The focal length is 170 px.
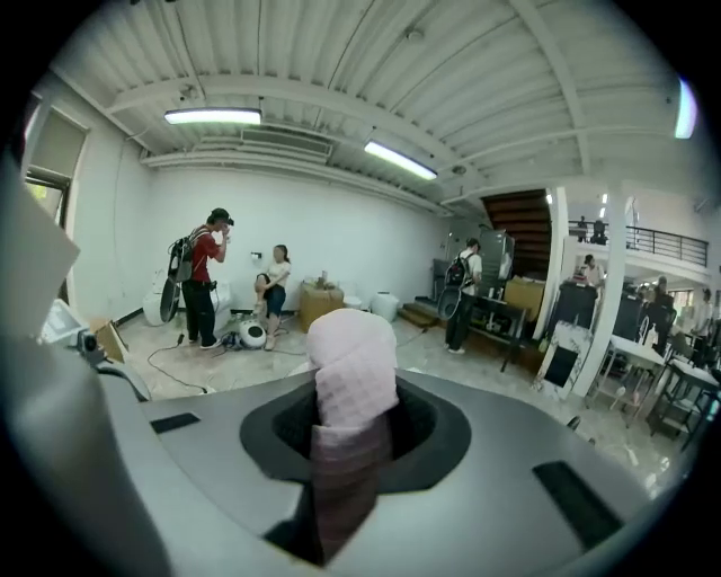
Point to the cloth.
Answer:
(352,362)

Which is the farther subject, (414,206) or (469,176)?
(414,206)

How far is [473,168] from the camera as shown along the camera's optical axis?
6.890 ft

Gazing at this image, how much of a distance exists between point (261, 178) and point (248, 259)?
1390 mm

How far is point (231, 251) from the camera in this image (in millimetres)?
2362

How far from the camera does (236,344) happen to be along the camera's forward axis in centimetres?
168.3

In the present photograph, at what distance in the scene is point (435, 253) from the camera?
4.180 metres

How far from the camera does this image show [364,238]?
129.60 inches

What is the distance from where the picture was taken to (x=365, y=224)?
3.248m

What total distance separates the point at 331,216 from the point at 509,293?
127.24 inches

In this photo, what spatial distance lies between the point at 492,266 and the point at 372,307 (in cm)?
240.6

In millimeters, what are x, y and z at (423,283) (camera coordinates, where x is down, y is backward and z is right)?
(-2, -4166, 1589)

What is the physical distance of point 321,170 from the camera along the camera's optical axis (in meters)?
2.294

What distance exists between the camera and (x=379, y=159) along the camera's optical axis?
98.12 inches

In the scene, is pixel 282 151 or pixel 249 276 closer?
pixel 282 151

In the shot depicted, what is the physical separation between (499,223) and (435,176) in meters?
2.076

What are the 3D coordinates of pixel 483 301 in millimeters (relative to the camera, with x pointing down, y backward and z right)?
(246, -2014, 1686)

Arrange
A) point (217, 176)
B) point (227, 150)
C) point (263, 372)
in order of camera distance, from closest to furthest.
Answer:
point (263, 372) → point (227, 150) → point (217, 176)
